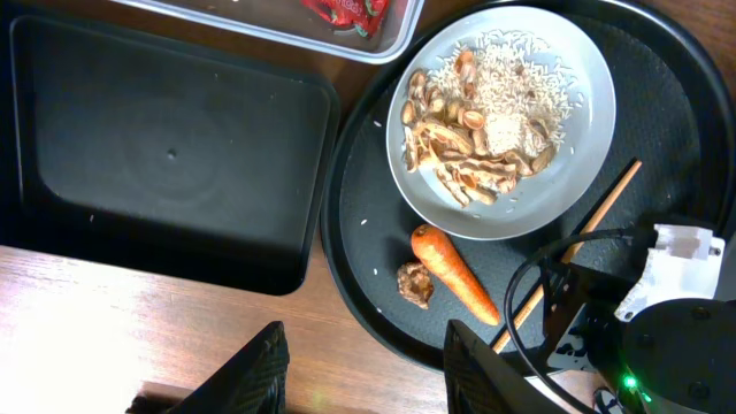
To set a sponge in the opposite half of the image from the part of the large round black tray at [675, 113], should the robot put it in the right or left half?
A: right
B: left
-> B: left
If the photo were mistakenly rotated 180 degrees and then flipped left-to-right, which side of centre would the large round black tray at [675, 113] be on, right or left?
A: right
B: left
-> A: right
